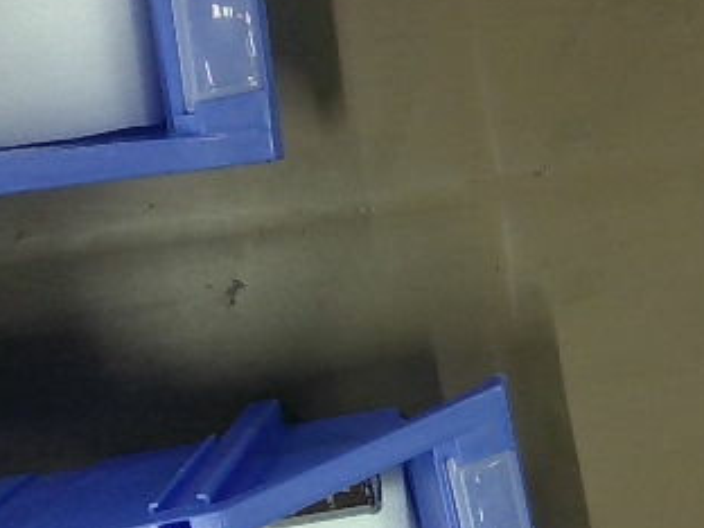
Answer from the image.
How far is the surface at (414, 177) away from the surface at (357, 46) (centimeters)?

6.0 centimeters

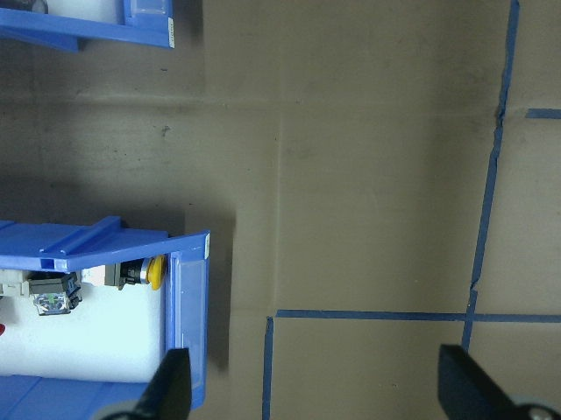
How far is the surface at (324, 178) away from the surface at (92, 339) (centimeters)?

32.5 centimeters

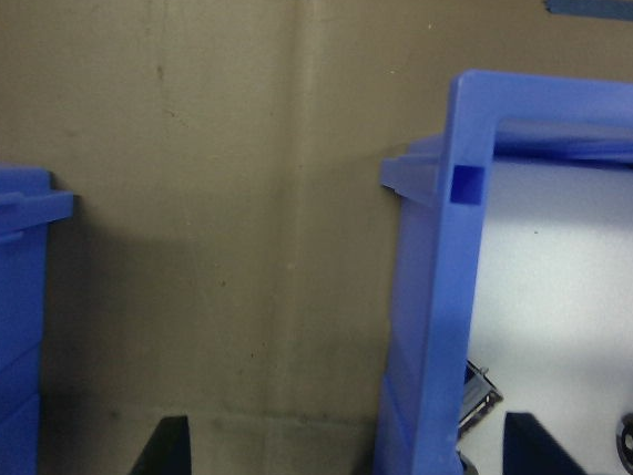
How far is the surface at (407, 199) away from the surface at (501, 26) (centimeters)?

9.2 centimeters

